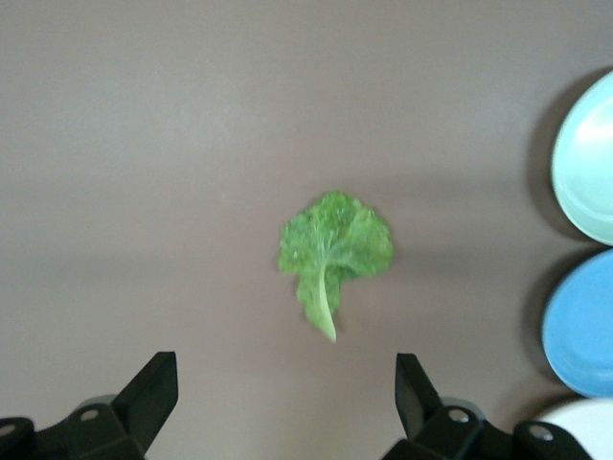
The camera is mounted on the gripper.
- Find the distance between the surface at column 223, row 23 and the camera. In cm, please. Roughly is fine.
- 39 cm or so.
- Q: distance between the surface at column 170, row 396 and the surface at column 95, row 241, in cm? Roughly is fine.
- 37 cm or so.
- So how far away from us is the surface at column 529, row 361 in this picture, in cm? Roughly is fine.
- It's about 48 cm away.
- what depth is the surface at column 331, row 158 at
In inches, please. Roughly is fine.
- Maybe 17 in.
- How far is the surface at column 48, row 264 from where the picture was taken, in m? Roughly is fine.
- It's about 0.46 m away.
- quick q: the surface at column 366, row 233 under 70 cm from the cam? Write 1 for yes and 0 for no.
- 1
